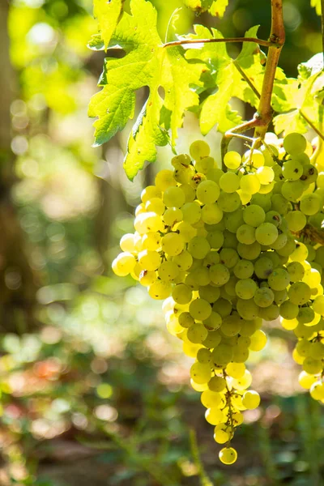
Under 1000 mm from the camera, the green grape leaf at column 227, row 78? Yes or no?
Yes
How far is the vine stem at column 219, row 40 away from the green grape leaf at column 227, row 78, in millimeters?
70 mm
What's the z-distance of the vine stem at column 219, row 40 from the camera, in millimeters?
547 mm
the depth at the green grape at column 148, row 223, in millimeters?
545 mm
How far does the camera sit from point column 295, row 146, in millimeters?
555 mm
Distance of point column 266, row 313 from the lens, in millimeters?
531 mm
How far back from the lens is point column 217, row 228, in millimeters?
544 mm
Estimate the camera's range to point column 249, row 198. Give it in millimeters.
540 mm
